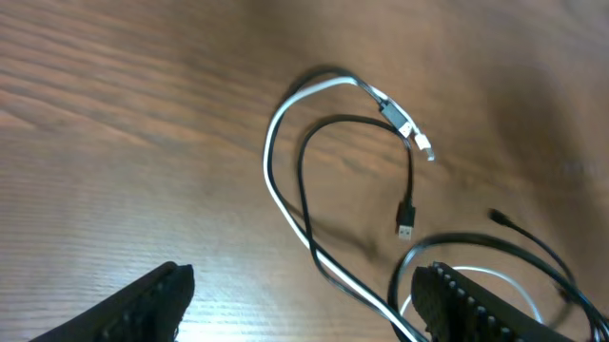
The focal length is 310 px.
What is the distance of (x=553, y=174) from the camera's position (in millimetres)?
393

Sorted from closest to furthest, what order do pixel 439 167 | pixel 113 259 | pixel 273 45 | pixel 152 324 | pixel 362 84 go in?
pixel 152 324 → pixel 113 259 → pixel 273 45 → pixel 362 84 → pixel 439 167

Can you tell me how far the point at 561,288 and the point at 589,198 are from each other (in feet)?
0.422

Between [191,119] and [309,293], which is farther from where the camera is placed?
[309,293]

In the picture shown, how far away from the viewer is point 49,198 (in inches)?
8.70

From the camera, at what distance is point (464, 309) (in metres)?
0.075

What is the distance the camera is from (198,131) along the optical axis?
25.4 centimetres

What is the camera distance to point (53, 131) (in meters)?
0.222

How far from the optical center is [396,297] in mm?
316

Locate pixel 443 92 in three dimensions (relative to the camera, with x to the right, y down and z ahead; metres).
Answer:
(0.150, -0.087, 0.337)

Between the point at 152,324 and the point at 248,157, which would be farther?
the point at 248,157

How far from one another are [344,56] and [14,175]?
0.280m

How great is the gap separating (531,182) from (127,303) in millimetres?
446

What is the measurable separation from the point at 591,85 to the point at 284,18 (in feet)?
1.421

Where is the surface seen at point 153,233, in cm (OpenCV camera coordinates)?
(-12.1, 4.9, 24.3)

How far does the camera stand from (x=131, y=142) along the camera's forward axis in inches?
9.38

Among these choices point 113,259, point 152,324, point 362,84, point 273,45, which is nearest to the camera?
point 152,324

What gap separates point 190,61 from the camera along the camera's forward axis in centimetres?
25.3

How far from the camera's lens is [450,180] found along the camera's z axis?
1.112 ft

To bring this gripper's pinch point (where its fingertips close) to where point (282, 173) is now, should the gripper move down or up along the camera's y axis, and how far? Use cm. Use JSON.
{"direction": "up", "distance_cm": 3.2}

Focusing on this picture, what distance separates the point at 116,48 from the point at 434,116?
30.1cm

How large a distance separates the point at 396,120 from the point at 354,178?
7.4 centimetres

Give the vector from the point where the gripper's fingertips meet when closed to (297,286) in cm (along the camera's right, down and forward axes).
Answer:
(-0.8, 7.1, 18.6)

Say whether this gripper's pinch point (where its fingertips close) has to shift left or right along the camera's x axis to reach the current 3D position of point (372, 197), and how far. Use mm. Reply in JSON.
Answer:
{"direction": "right", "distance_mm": 66}

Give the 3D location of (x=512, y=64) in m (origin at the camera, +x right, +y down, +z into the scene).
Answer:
(0.249, -0.131, 0.371)

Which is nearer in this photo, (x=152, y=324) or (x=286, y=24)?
(x=152, y=324)

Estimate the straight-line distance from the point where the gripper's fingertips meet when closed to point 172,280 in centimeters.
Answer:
3.8
